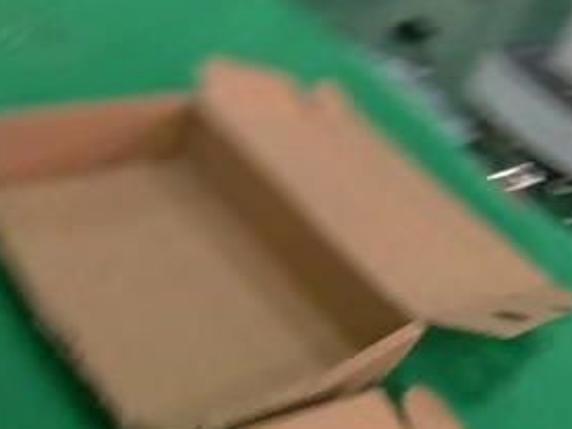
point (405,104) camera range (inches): 33.4
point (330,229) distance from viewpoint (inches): 22.0
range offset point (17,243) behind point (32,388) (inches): 2.8
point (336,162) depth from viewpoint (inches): 27.5
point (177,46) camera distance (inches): 30.7
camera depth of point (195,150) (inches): 24.6
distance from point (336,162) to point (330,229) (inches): 5.9
